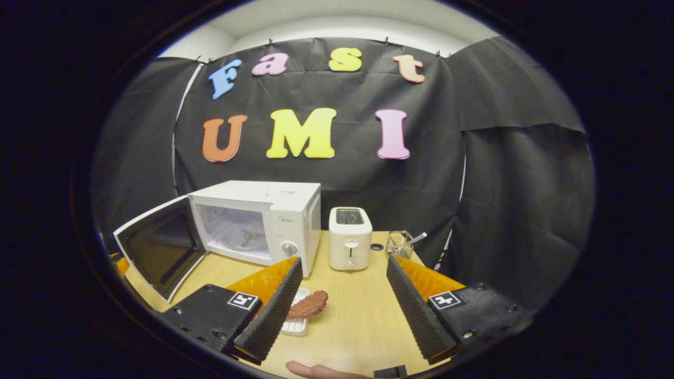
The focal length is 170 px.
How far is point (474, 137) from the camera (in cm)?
63.3
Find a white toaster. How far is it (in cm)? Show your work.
Pixel: (349, 238)
Opposite edges: (328, 238), (370, 238)
Span in the image = 370 - 328 = 42 px
True span ≈ 12.3 cm
Distance from the camera = focal length × true span / span in the image = 170 × 12.3 / 42 = 49.8 cm
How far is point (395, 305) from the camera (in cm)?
31.3
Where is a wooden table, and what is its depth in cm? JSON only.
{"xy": [363, 315], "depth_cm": 28.4}
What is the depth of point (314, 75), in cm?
72.4
